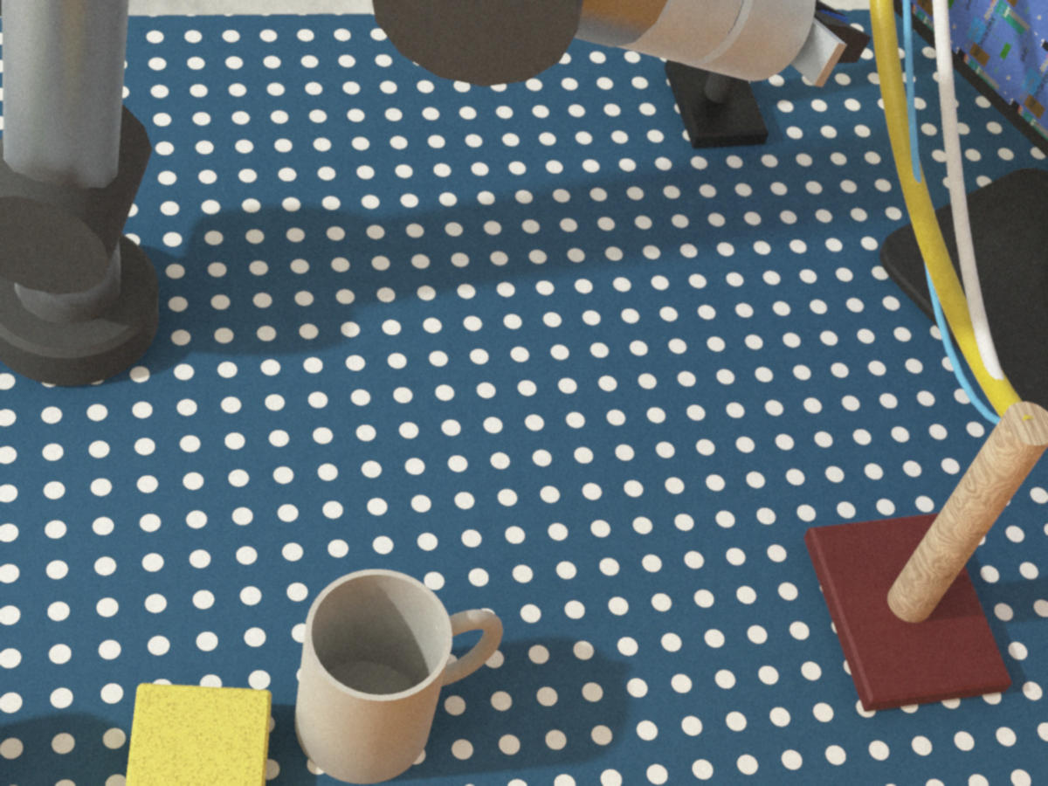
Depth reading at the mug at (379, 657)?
968 mm.
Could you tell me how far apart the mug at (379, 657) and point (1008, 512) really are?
405 mm.
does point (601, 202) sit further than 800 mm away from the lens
Yes.
